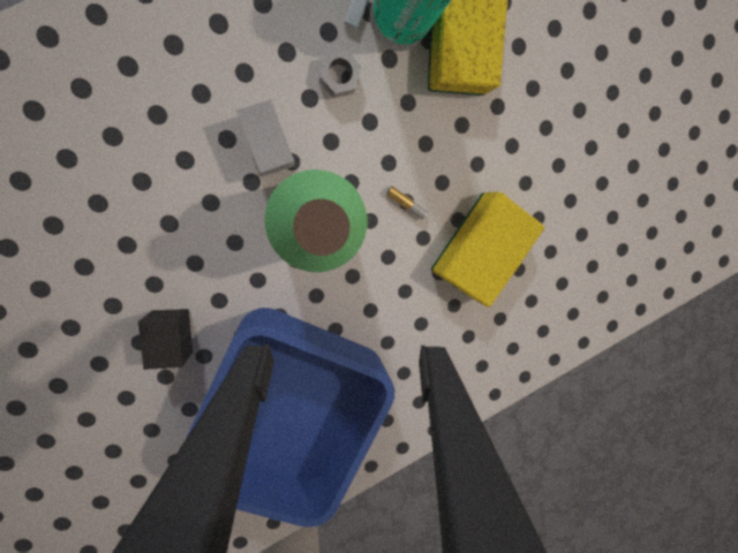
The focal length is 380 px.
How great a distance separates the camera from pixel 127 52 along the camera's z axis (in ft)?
0.996

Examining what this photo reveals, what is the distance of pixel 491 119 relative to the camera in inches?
14.54

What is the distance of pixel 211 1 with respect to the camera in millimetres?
307

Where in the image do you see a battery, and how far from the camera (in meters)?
(406, 202), 0.359 meters

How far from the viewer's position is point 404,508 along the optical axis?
1413 mm

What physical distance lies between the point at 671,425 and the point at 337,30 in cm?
199.4

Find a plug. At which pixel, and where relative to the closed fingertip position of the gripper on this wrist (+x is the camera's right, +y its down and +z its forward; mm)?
(355, 14), offset (-3, -251, 191)

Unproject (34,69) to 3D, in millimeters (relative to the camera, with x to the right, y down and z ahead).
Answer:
(-263, -162, 295)

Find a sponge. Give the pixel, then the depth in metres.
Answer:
(488, 247), 0.357 metres

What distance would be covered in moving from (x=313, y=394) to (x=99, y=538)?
0.258 m

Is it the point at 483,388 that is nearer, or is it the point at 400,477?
the point at 483,388

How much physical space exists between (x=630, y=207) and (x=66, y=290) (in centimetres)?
57.0

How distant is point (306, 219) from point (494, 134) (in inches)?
10.29

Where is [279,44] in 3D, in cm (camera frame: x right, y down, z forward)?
(-7.7, -20.0, 32.2)

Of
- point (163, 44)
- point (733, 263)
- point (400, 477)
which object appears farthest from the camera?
point (400, 477)

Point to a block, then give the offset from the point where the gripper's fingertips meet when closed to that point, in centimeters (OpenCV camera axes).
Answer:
[265, 137], offset (-7.3, -13.5, 16.3)

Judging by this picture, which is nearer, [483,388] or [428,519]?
[483,388]

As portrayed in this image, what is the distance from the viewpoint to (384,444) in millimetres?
419

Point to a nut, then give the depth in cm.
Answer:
(348,65), 32.5 cm

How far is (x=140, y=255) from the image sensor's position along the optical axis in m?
0.335

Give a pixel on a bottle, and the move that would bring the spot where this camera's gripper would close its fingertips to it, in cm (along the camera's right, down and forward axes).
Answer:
(315,220), offset (-2.0, -5.6, 6.6)

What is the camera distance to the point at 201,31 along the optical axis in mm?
310

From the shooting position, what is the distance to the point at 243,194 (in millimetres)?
341
